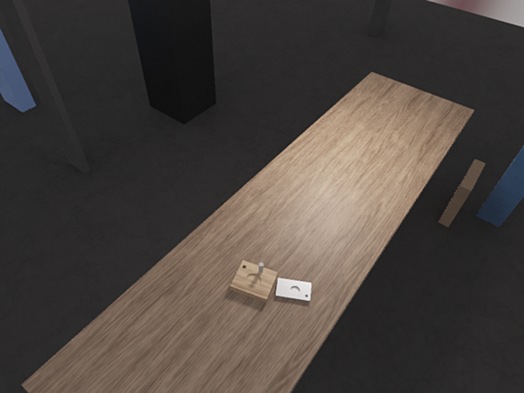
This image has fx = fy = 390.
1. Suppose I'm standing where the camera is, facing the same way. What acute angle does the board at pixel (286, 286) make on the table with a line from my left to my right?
~9 degrees
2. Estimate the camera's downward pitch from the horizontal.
~47 degrees
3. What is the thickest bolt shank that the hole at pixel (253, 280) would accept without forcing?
~5cm
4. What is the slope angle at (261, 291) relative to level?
~1 degree
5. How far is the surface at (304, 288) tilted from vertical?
~90 degrees
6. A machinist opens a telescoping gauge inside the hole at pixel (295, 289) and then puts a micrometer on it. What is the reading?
~3cm
